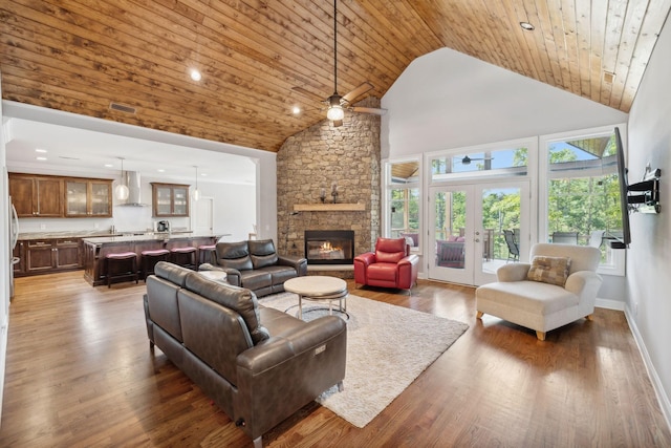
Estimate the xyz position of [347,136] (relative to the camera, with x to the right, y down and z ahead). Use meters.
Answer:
(0.27, -1.93, 6.71)

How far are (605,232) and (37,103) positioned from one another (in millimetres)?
8045

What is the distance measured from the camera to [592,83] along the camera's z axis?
12.2 feet

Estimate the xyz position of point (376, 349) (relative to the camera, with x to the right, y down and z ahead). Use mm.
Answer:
(424, 1290, 3096)

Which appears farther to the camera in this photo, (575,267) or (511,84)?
(511,84)

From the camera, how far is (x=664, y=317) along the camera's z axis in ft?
7.50

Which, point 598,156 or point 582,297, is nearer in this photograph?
point 582,297

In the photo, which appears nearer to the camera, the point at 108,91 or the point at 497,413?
the point at 497,413

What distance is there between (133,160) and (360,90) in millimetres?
6362

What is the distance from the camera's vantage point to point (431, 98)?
6086mm

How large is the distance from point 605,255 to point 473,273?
1.92 meters

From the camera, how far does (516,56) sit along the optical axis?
4.15m

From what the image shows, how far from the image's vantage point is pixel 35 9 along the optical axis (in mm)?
3039

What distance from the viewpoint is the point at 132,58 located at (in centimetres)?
384

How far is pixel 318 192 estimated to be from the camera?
683 centimetres

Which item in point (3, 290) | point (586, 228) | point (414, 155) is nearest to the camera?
point (3, 290)

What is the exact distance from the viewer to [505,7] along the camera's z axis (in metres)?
2.91

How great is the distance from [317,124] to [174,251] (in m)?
4.27

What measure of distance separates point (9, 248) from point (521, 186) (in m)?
8.01

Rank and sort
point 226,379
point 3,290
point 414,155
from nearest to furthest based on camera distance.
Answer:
point 226,379, point 3,290, point 414,155

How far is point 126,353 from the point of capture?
3082mm

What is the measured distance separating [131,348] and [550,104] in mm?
6578

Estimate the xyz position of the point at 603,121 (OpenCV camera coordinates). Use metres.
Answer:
(3.85, -1.48, 4.34)
